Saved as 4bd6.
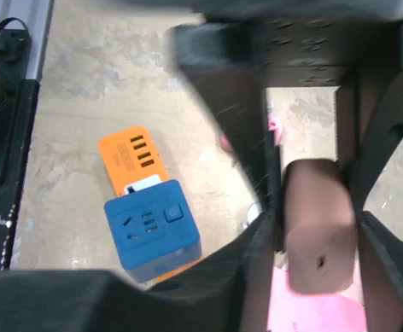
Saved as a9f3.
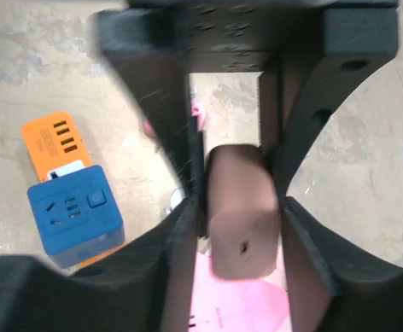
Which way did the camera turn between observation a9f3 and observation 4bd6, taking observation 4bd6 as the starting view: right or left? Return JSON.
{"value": "right"}

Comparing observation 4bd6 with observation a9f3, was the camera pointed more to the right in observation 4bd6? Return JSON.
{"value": "no"}

